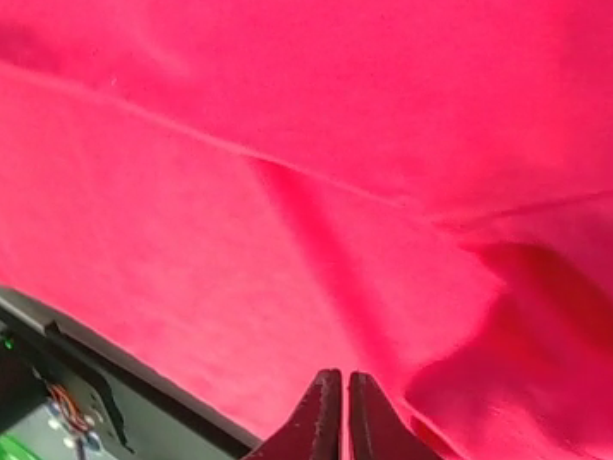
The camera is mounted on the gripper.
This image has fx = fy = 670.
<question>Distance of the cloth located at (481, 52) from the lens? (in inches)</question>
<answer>5.7 inches.</answer>
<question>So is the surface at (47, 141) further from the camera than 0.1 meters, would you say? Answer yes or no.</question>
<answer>Yes.</answer>
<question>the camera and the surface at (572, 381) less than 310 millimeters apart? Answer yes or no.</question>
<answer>Yes.</answer>
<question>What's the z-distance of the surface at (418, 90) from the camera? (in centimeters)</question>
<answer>16.1 centimeters.</answer>
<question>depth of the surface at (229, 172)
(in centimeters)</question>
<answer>23.6 centimeters.</answer>
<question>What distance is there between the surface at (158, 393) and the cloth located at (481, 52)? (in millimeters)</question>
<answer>332 millimeters.</answer>
